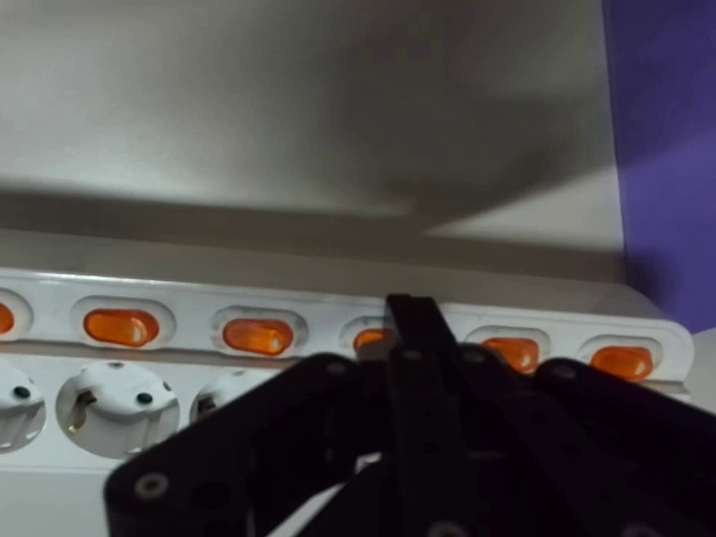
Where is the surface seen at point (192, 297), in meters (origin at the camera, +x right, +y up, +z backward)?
(-0.051, -0.009, -0.164)

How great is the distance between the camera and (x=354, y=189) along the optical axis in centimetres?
19.4

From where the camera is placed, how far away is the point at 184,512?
8.2cm

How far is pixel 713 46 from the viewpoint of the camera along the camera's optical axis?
0.631 ft

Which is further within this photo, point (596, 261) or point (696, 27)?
point (596, 261)

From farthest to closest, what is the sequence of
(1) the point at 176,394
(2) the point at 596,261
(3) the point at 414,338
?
(2) the point at 596,261
(1) the point at 176,394
(3) the point at 414,338

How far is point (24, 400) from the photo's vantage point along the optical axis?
18.5cm

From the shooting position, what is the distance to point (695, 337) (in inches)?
9.82

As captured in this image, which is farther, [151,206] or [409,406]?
[151,206]

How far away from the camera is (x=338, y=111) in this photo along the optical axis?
0.594 feet

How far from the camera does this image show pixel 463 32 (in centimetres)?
17.7

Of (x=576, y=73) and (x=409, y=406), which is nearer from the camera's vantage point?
(x=409, y=406)

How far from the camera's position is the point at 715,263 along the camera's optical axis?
0.760 ft

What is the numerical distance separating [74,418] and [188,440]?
0.112 meters

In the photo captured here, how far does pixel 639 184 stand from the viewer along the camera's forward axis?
0.211 metres

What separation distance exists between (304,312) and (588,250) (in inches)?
4.63

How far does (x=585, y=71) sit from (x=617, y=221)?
0.196 ft

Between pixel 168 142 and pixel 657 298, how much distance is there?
20.1cm

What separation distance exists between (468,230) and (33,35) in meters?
0.157

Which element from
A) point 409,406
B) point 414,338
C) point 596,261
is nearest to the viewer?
point 409,406

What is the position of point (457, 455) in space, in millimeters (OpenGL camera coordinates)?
(16, -30, -89)

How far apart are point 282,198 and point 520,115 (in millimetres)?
86

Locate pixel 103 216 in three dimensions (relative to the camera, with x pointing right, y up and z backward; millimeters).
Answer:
(-88, 18, -183)
